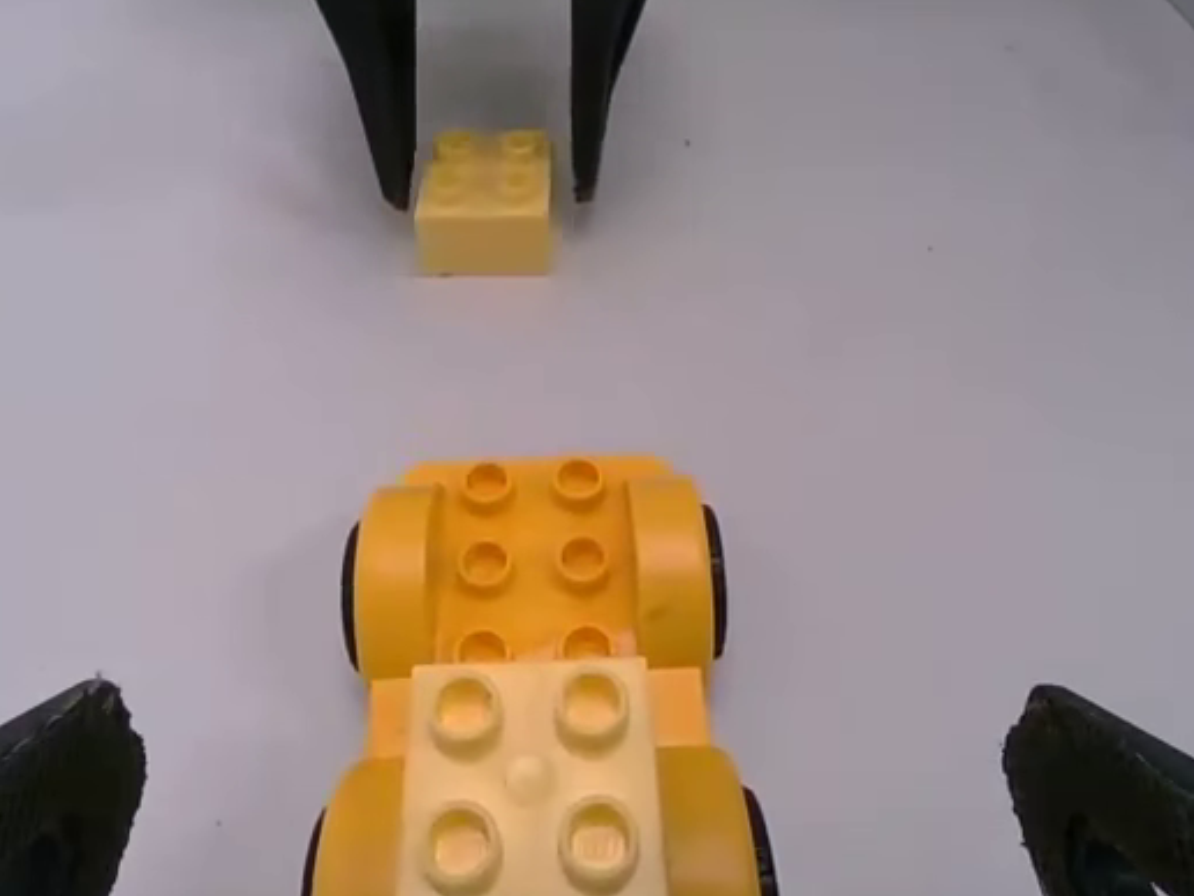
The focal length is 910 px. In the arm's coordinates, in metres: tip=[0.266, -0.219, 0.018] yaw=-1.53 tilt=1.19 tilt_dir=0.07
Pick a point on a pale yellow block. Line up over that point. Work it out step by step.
Pale yellow block: pixel (526, 818)
Spot straight below the gripper: (582, 801)
Error right in the image: about -0.007 m
Error up in the image: about -0.001 m
Image right, in the arm's axes = (cos(yaw), sin(yaw)) = (cos(-1.53), sin(-1.53)) = (0.041, -0.999)
Image up, in the arm's axes = (-sin(yaw), cos(yaw)) = (0.999, 0.041)
Move = error right * image right + error up * image up = -0.007 * (0.041, -0.999) + (-0.001) * (0.999, 0.041) = (-0.001, 0.007) m
New position = tip + move = (0.266, -0.219) + (-0.001, 0.007) = (0.265, -0.212) m
Length of the move = sqrt((-0.001)^2 + 0.007^2) = 0.007 m
Lined up to begin with (within 0.02 m)? 0.007 < 0.02, so yes
